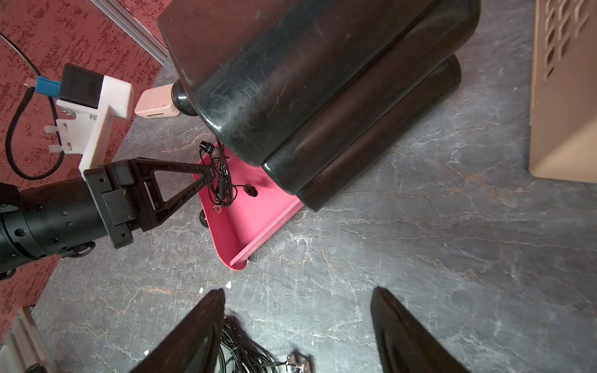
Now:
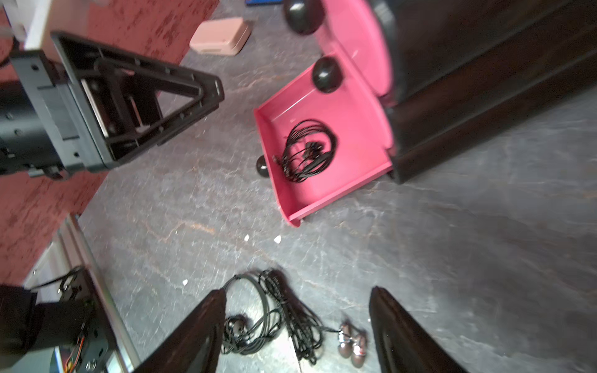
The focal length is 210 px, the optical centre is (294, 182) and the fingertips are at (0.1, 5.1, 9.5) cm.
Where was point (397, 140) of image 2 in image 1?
[282, 186]
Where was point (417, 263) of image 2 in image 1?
[343, 279]
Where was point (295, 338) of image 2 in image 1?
out of view
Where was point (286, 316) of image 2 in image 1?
[240, 361]
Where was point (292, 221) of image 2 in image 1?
[233, 265]
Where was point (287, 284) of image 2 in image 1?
[241, 328]
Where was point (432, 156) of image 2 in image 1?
[331, 185]
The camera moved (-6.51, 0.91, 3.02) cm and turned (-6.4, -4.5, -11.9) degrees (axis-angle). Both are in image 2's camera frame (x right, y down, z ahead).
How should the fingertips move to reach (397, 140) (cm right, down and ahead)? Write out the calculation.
Match in image 1: (282, 186)
Lens distortion: small
Corrected for the turn = (282, 186) rotated by (6.4, 4.5, 11.9) degrees = (300, 162)
Shift in x = 300 - 397 = -97 px
Pixels from centre = 300 - 294 = 6 px
Depth = (focal length × move right - pixels from centre × move ahead) / shift = (210 × (-6.51) - 6 × 3.02) / (-97) = (-1367.1 - 18.12) / (-97) = -1385.22 / (-97) = 14.3 cm
Right of the camera ≈ 7.0 cm
Down from the camera ≈ -2.7 cm
From the fingertips = (right, down, depth) - fingertips = (7.0, -2.7, 14.3) - (0.1, 5.1, 9.5) = (6.9, -7.8, 4.8) cm
Would the fingertips close on that exact spot? no
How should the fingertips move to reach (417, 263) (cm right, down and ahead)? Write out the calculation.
Match in image 1: (343, 279)
Lens distortion: small
Corrected for the turn = (343, 279) rotated by (6.4, 4.5, 11.9) degrees = (340, 263)
Shift in x = 340 - 417 = -77 px
Pixels from centre = 340 - 294 = 46 px
Depth = (focal length × move right - pixels from centre × move ahead) / shift = (210 × (-6.51) - 46 × 3.02) / (-77) = (-1367.1 - 138.92) / (-77) = -1506.02 / (-77) = 19.6 cm
Right of the camera ≈ 11.5 cm
Down from the camera ≈ 7.1 cm
From the fingertips = (right, down, depth) - fingertips = (11.5, 7.1, 19.6) - (0.1, 5.1, 9.5) = (11.4, 2.0, 10.1) cm
Would the fingertips close on that exact spot? no
